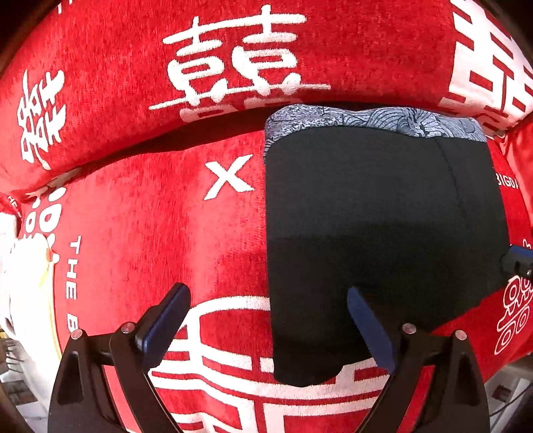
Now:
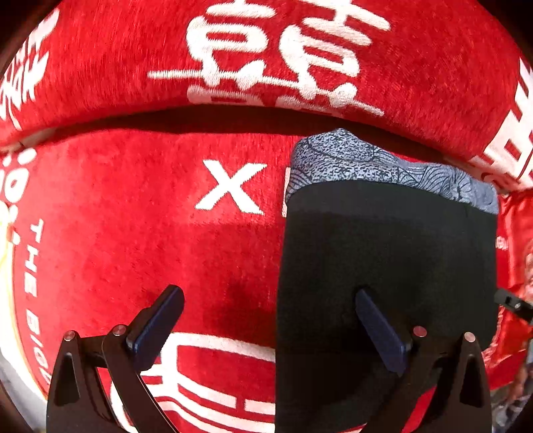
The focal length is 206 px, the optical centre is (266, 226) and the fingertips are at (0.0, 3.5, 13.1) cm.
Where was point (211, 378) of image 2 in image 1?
[229, 341]
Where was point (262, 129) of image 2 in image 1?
[245, 130]
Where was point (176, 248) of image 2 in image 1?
[191, 233]
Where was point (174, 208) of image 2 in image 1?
[187, 203]
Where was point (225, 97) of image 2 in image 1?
[207, 111]
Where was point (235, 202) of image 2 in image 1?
[232, 186]
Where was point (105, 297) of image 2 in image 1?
[137, 283]
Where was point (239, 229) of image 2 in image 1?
[237, 205]
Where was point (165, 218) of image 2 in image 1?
[181, 213]
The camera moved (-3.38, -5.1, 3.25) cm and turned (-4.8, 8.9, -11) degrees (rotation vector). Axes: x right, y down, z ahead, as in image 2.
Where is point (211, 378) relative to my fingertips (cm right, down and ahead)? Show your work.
In image 1: (229, 341)
Lens distortion: too large to triangulate
Depth by eye ≈ 14.3 cm
Right of the camera ≈ -5.0 cm
Down from the camera ≈ 13.6 cm
From the fingertips = (right, down, depth) - fingertips = (-5.0, 13.6, 14.3) - (0.0, 3.5, 13.1) = (-5.0, 10.1, 1.2) cm
Between the fingers? no
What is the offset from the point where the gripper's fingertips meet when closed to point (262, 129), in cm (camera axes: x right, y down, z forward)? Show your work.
In image 1: (245, 130)
Lens distortion: small
Corrected for the turn = (245, 130) rotated by (4.8, -8.9, 11) degrees = (232, 100)
Shift in x = 232 - 262 = -30 px
Pixels from centre = 232 - 266 = -34 px
Depth = (focal length * move right - pixels from centre * move ahead) / shift = (206 * (-3.38) - (-34) * 3.25) / (-30) = (-696.28 - (-110.5)) / (-30) = -585.78 / (-30) = 19.5 cm
Right of the camera ≈ -0.5 cm
Down from the camera ≈ -10.0 cm
From the fingertips = (right, down, depth) - fingertips = (-0.5, -10.0, 19.5) - (0.0, 3.5, 13.1) = (-0.5, -13.5, 6.4) cm
Between the fingers? no
